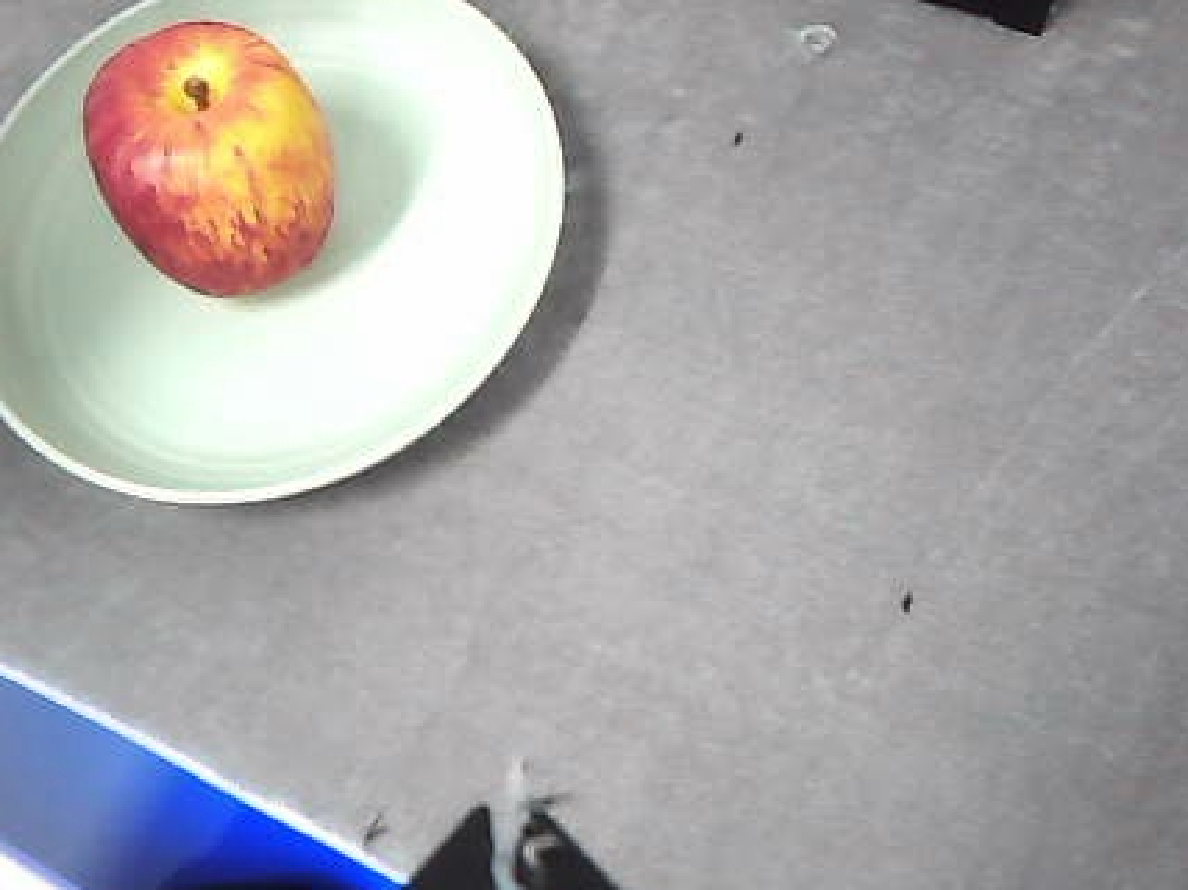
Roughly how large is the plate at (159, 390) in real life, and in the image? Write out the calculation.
Real size ~ 20.0 cm
Edge pixels: (40, 450), (478, 12)
Size in the image = sqrt((478 - 40)**2 + (450 - 12)**2) = 619 px
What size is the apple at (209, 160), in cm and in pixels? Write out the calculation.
Real size ~ 6.7 cm
Edge pixels: (112, 209), (319, 106)
Size in the image = sqrt((319 - 112)**2 + (209 - 106)**2) = 231 px
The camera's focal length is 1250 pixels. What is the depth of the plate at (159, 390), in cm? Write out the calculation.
Depth = focal length * real size / size in the image = 1250 * 20.0 / 619 = 40.4 cm
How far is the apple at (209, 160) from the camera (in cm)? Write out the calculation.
Depth = focal length * real size / size in the image = 1250 * 6.7 / 231 = 36.3 cm
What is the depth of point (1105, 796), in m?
0.33
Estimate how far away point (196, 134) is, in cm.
35.1
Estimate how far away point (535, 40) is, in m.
0.43
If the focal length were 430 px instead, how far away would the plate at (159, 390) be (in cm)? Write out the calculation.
Depth = focal length * real size / size in the image = 430 * 20.0 / 619 = 13.9 cm
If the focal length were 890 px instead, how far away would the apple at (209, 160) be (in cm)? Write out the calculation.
Depth = focal length * real size / size in the image = 890 * 6.7 / 231 = 25.8 cm
